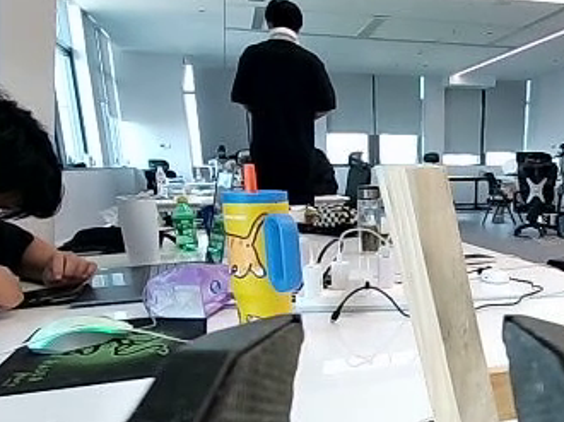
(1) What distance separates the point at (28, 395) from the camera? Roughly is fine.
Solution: 60 cm
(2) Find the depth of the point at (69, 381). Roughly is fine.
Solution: 63 cm
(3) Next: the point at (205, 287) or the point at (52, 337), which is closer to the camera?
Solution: the point at (52, 337)
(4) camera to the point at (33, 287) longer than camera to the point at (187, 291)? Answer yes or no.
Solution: yes
